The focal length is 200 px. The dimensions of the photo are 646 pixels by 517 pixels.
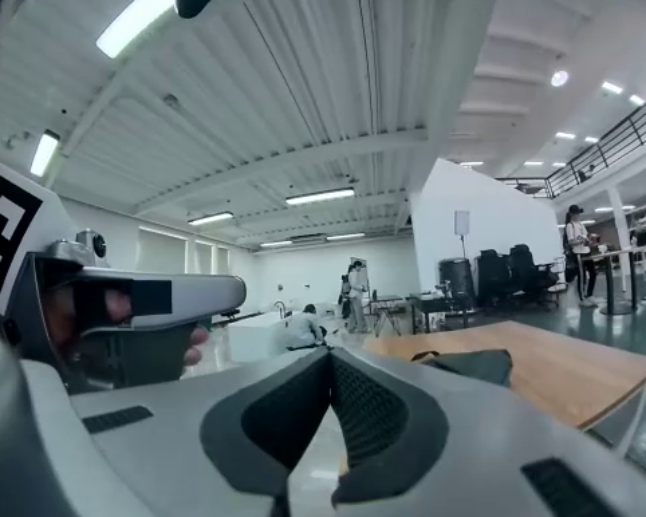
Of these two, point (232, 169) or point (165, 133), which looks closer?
point (165, 133)

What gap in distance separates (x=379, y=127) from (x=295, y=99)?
105.8 cm

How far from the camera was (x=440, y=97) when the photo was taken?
4.610 feet

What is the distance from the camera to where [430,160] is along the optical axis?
2.324 meters

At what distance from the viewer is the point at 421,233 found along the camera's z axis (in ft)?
11.551

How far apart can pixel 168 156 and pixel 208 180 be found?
0.718 metres

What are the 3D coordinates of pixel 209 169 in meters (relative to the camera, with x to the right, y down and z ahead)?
(-1.740, -1.344, 2.710)

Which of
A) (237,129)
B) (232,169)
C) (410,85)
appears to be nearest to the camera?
(410,85)

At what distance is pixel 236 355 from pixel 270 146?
3.067 m

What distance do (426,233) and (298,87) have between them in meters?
3.184

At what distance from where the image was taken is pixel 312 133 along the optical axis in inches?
86.36

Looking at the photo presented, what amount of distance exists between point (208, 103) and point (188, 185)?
5.950ft

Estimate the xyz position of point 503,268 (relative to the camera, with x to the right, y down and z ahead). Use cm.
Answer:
(330.8, 21.3, 293.7)

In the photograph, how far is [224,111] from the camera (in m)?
1.712

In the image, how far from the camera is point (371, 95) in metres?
1.635

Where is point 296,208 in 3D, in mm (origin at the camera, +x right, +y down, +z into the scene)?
(-595, -1137, 4461)

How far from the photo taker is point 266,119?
6.270ft

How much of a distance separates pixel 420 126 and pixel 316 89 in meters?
1.341

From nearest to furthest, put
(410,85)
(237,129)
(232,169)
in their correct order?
(410,85) < (237,129) < (232,169)

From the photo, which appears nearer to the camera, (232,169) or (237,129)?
(237,129)

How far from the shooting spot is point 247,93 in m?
1.529

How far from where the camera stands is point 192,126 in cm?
181.5
